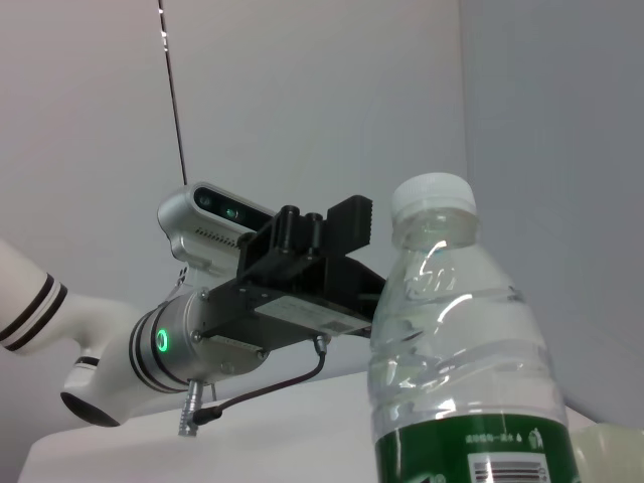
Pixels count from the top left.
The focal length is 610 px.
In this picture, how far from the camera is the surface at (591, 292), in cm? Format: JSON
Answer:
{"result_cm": 64.4}
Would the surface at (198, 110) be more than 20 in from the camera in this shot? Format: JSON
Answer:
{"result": true}
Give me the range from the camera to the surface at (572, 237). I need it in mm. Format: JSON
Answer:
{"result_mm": 663}
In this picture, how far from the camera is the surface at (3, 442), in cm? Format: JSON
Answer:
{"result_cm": 74.7}
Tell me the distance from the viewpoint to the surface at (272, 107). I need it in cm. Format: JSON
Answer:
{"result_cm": 76.8}
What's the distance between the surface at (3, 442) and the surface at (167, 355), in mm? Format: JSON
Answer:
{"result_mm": 532}
